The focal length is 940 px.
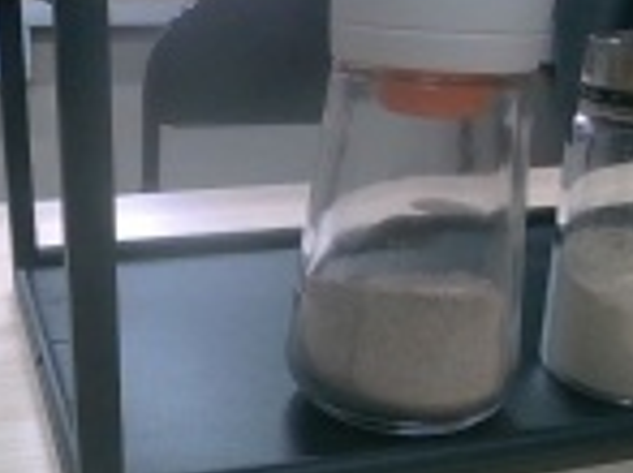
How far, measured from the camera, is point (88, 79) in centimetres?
22.2

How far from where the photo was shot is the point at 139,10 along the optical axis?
1625mm

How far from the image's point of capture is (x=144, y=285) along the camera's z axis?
1.534 ft

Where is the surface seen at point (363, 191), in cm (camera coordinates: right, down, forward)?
(1.5, -1.5, 31.9)

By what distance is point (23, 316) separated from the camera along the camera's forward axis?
44.3cm

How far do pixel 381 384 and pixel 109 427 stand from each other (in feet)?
0.347

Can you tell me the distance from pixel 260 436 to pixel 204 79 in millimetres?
873

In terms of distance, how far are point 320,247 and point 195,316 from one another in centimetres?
11.9

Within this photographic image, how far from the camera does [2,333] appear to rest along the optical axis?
1.419ft

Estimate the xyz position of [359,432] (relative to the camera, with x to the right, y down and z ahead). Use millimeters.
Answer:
(14, 69, 332)

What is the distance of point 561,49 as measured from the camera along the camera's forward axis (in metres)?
1.688

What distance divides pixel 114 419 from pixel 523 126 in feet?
0.555

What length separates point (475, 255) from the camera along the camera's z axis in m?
0.322

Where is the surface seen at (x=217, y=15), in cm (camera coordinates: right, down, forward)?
(-12.0, -26.1, 111.0)

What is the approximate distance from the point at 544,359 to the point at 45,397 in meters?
0.200

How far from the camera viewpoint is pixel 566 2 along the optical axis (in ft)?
5.462

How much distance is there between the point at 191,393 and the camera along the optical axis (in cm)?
35.0
